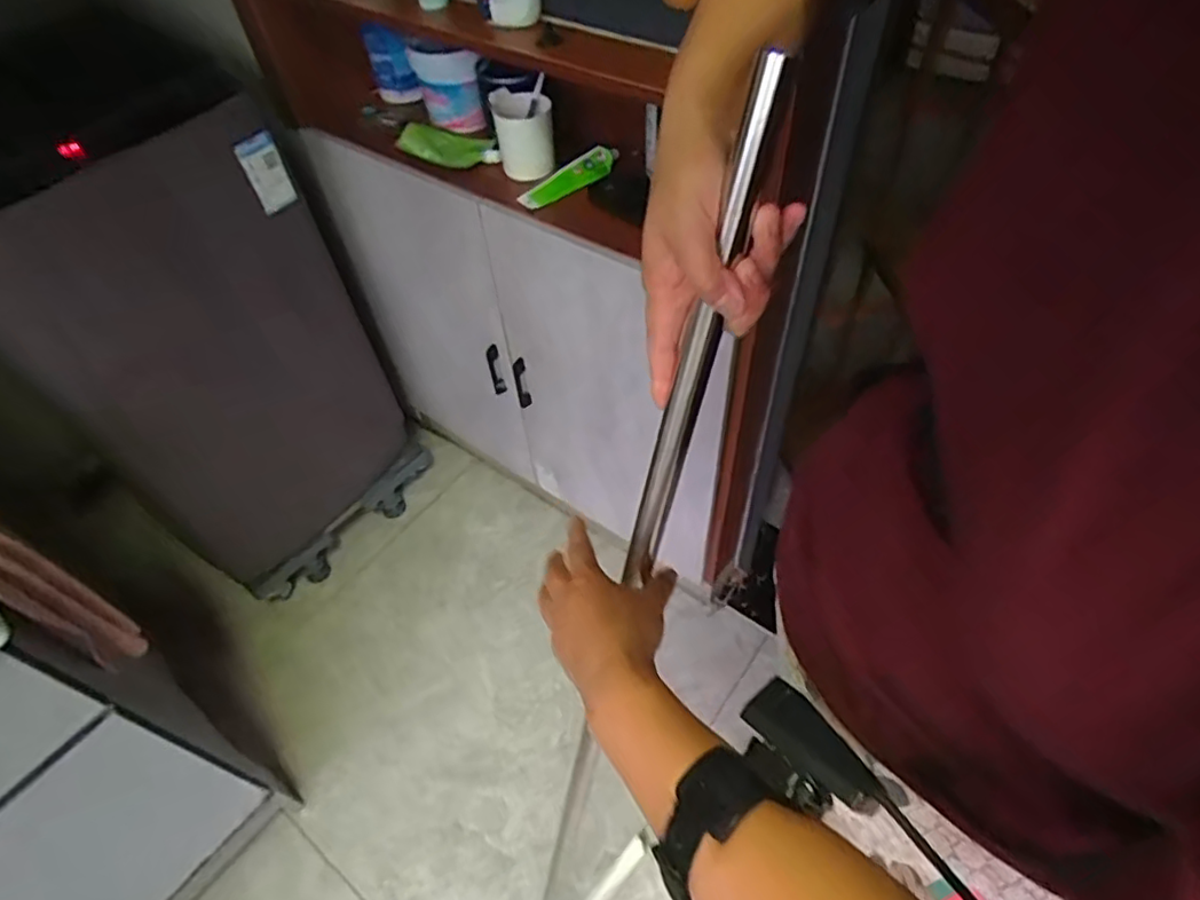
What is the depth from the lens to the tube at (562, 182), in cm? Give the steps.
Edges: (524, 207), (617, 152)
Actual size across the view: about 15.8 cm
Apparent size = sqrt((617 - 524)^2 + (207 - 152)^2) = 108 px
Focal length: about 680 px
Depth = focal length * actual size / apparent size = 680 * 15.8 / 108 = 99.5 cm
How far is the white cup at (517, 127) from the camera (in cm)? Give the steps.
Edges: (506, 88), (525, 183)
Actual size across the view: about 14.2 cm
Apparent size = sqrt((525 - 506)^2 + (183 - 88)^2) = 97 px
Depth = focal length * actual size / apparent size = 680 * 14.2 / 97 = 99.5 cm
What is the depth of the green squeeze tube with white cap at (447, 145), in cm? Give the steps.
Edges: (397, 138), (500, 161)
Actual size across the view: about 16.4 cm
Apparent size = sqrt((500 - 397)^2 + (161 - 138)^2) = 106 px
Depth = focal length * actual size / apparent size = 680 * 16.4 / 106 = 105.2 cm
